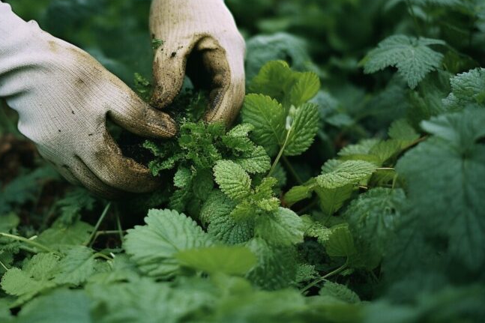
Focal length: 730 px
[request] How about the clump of nettles seen at (241,160), does it exceed 20cm across? Reply YES or NO.
[reply] NO
